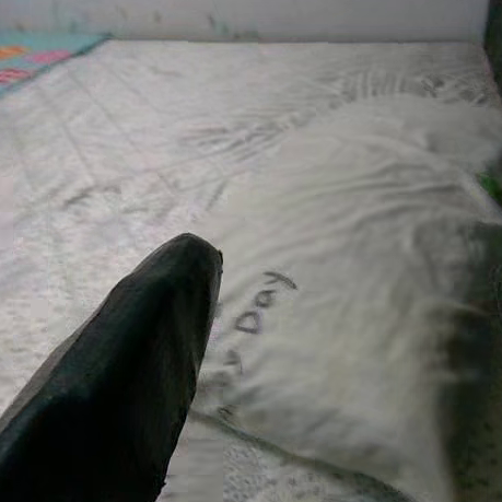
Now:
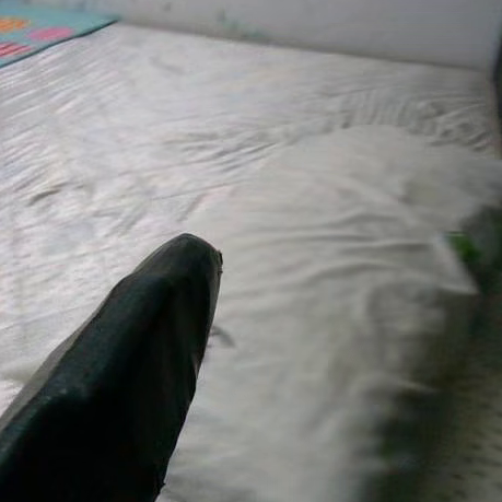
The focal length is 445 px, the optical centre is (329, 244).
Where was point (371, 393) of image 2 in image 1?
[432, 314]
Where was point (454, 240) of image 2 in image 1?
[482, 179]
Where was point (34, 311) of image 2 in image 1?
[87, 300]
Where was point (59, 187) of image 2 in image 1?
[87, 191]
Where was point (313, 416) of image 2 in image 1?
[382, 337]
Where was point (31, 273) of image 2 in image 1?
[77, 269]
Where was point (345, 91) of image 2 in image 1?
[342, 75]
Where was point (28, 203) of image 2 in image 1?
[62, 209]
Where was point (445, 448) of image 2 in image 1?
[498, 374]
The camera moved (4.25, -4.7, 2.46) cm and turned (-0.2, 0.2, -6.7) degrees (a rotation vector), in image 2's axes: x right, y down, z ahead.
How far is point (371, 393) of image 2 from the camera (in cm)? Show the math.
Match in image 1: (432, 314)
Lens distortion: small
Corrected for the turn = (432, 314) rotated by (0.2, -0.2, 6.7) degrees = (422, 324)
Parallax in y = 324 - 393 = -69 px
Pixels from centre = 324 - 244 = 80 px
Depth = (focal length × move down - pixels from centre × move ahead) / parallax = (445 × (-4.7) - 80 × 2.46) / (-69) = (-2091.5 - 196.8) / (-69) = -2288.3 / (-69) = 33.2 cm
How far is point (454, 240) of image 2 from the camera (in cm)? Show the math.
Match in image 1: (482, 179)
Lens distortion: small
Corrected for the turn = (482, 179) rotated by (0.2, -0.2, 6.7) degrees = (487, 196)
Parallax in y = 196 - 240 = -44 px
Pixels from centre = 196 - 244 = -48 px
Depth = (focal length × move down - pixels from centre × move ahead) / parallax = (445 × (-4.7) - (-48) × 2.46) / (-44) = (-2091.5 - (-118.08)) / (-44) = -1973.42 / (-44) = 44.9 cm
